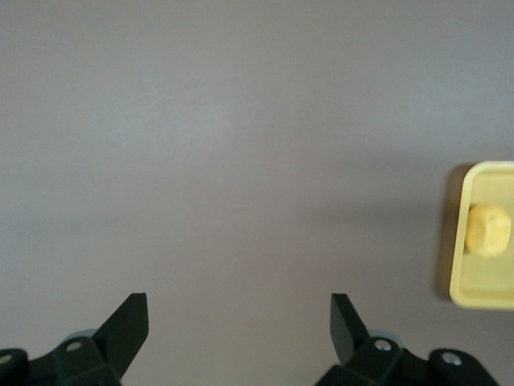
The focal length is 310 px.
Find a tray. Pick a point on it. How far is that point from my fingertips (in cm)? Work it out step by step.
Where the fingertips would meet: pixel (239, 314), depth ≈ 16.4 cm
Tray: pixel (459, 242), depth ≈ 54.8 cm
Ahead = object depth - fingertip depth = 54.8 - 16.4 = 38.4 cm
Right of the fingertips ≈ 36.6 cm
Down from the fingertips ≈ 1.9 cm
Straight-line distance = √(ahead² + right² + down²) = √(38.4² + 36.6² + 1.9²) = 53.1 cm
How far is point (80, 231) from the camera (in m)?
0.62
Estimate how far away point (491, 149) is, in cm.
53.2
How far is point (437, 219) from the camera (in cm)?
56.1
